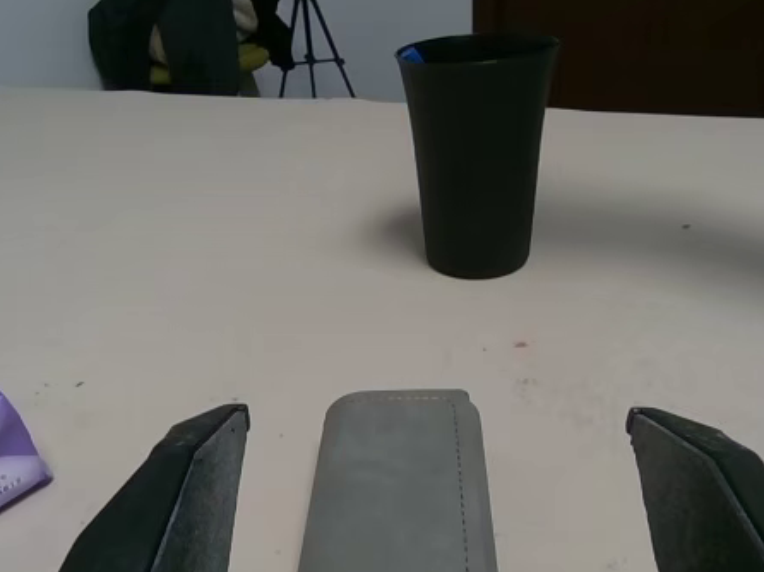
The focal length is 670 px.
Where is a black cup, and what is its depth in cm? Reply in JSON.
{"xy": [473, 86], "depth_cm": 30.7}
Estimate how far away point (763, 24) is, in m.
1.826
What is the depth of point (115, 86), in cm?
160.0
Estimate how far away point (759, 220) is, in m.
0.405
